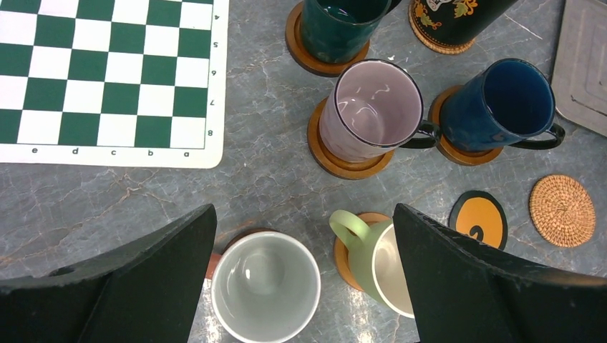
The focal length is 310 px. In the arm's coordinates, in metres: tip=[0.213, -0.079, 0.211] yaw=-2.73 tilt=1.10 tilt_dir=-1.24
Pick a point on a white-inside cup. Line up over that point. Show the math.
White-inside cup: at (265, 286)
Spot straight below the gripper: (276, 227)
Offset right in the image ≈ -0.011 m
Offset up in the image ≈ -0.061 m
Image right, in the arm's axes = (cos(yaw), sin(yaw)) = (cos(-2.73), sin(-2.73)) = (-0.916, -0.400)
Image up, in the arm's axes = (-sin(yaw), cos(yaw)) = (0.400, -0.916)
Move = offset right × image right + offset up × image up = -0.011 × (-0.916, -0.400) + (-0.061) × (0.400, -0.916) = (-0.014, 0.060) m
Goal = tip + move = (0.213, -0.079) + (-0.014, 0.060) = (0.199, -0.019) m
Length of the move = √((-0.014)² + 0.060²) = 0.062 m
Already lined up (within 0.02 m)? 0.062 ≥ 0.02, so no
